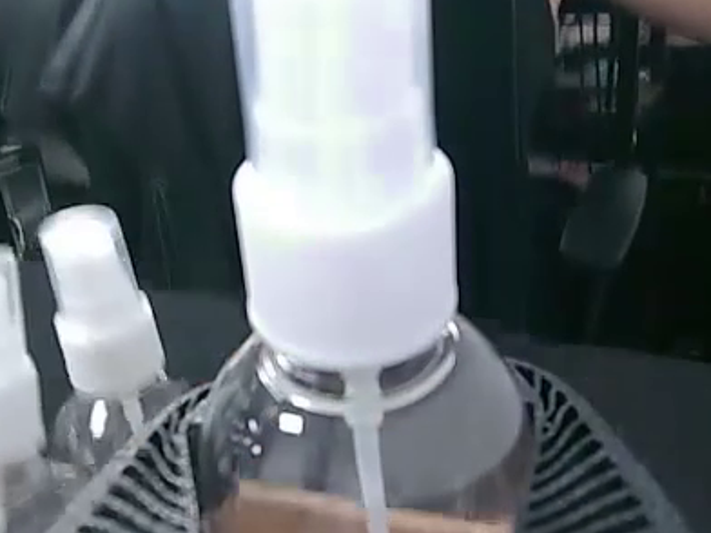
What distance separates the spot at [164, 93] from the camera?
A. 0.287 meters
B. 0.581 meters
B. 0.581 meters
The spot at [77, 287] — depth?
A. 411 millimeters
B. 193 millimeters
B. 193 millimeters
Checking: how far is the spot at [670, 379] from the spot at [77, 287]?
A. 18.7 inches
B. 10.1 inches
B. 10.1 inches
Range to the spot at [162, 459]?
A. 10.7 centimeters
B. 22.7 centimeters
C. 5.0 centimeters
A. 10.7 centimeters
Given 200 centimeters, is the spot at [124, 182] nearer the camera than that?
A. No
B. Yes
B. Yes
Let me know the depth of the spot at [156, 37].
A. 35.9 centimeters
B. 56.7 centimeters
B. 56.7 centimeters
